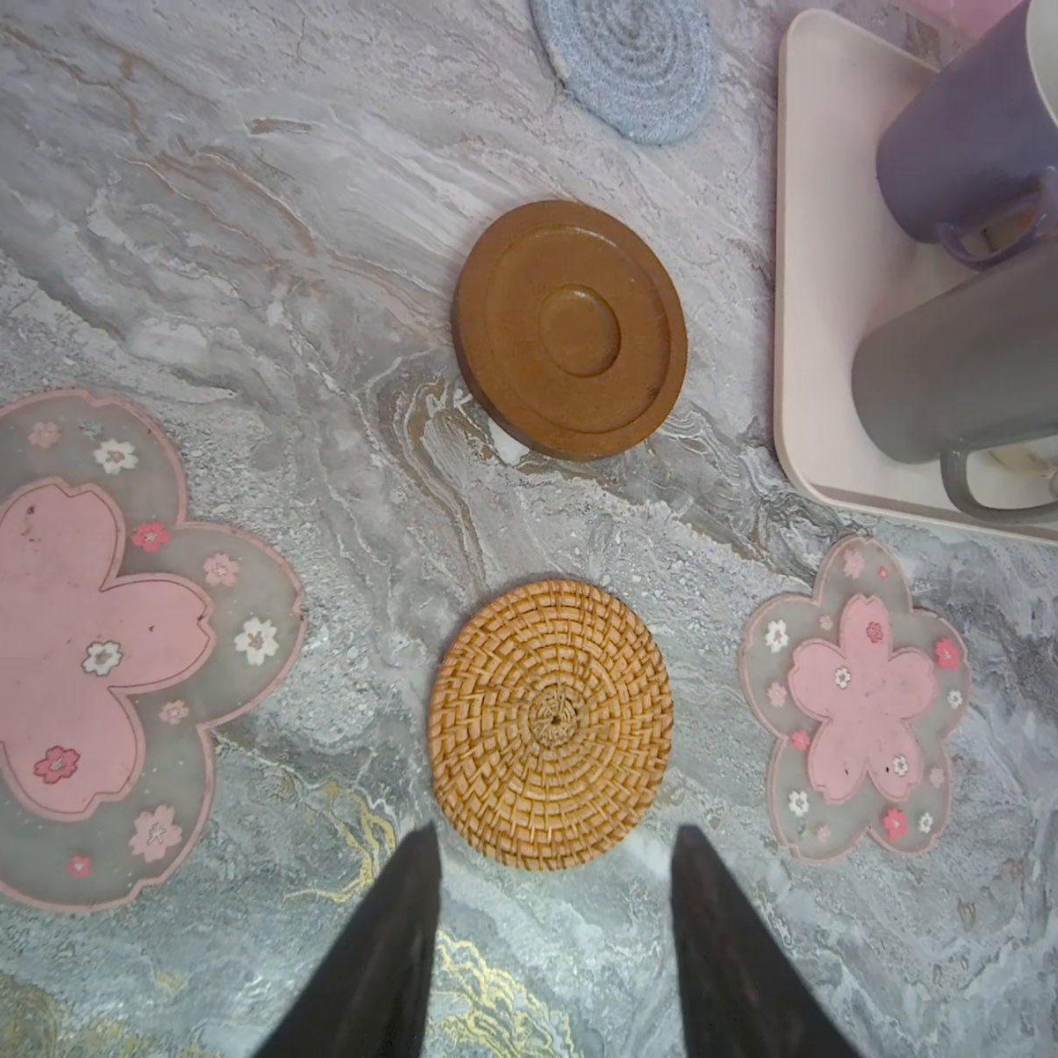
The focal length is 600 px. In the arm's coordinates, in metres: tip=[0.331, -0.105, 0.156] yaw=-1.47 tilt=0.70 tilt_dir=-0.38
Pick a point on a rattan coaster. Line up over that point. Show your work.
Rattan coaster: at (550, 724)
Going straight down, the gripper lands at: (411, 714)
Offset right in the picture ≈ 0.055 m
Offset up in the picture ≈ -0.007 m
Picture right, in the arm's axes = (cos(yaw), sin(yaw)) = (cos(-1.47), sin(-1.47)) = (0.101, -0.995)
Picture up, in the arm's axes = (-sin(yaw), cos(yaw)) = (0.995, 0.101)
Move = offset right × picture right + offset up × picture up = 0.055 × (0.101, -0.995) + (-0.007) × (0.995, 0.101) = (-0.001, -0.055) m
New position = tip + move = (0.331, -0.105) + (-0.001, -0.055) = (0.330, -0.160) m
Length of the move = √((-0.001)² + (-0.055)²) = 0.055 m
Lined up already (within 0.02 m)? 0.055 ≥ 0.02, so no
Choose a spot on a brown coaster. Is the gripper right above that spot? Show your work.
Brown coaster: at (569, 329)
Going straight down, the gripper lands at: (411, 714)
Offset right in the picture ≈ 0.063 m
Offset up in the picture ≈ 0.152 m
Picture right, in the arm's axes = (cos(yaw), sin(yaw)) = (cos(-1.47), sin(-1.47)) = (0.101, -0.995)
Picture up, in the arm's axes = (-sin(yaw), cos(yaw)) = (0.995, 0.101)
Move = offset right × picture right + offset up × picture up = 0.063 × (0.101, -0.995) + 0.152 × (0.995, 0.101) = (0.158, -0.047) m
New position = tip + move = (0.331, -0.105) + (0.158, -0.047) = (0.489, -0.152) m
Length of the move = √(0.158² + (-0.047)²) = 0.165 m
Lined up (within 0.02 m)? 0.165 ≥ 0.02, so no
